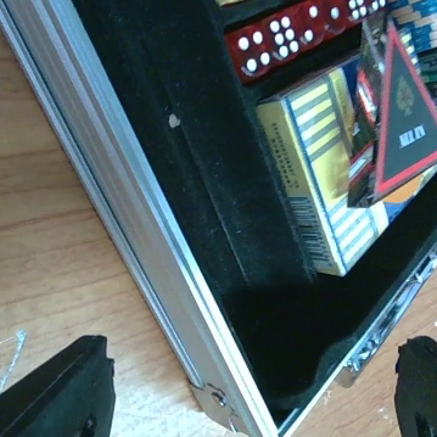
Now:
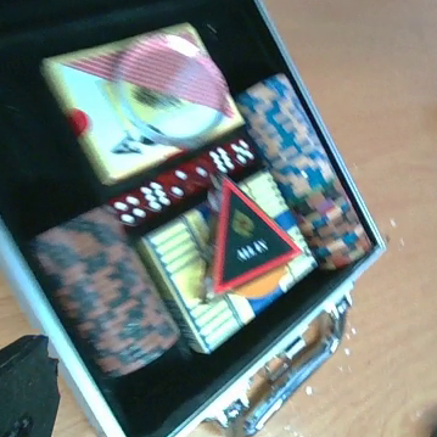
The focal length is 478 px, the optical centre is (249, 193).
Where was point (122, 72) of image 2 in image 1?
out of view
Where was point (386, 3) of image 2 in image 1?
out of view
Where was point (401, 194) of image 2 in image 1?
out of view
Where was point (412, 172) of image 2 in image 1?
out of view
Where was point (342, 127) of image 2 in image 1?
out of view
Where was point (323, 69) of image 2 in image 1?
out of view
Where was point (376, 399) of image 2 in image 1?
out of view
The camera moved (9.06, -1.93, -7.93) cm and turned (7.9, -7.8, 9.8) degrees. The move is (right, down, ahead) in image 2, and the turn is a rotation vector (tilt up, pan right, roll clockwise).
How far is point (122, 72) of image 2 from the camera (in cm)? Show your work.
In image 1: out of view, so can't triangulate
Depth ≈ 24.0 cm
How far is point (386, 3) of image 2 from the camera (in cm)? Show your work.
In image 1: out of view, so can't triangulate
Depth ≈ 45.2 cm
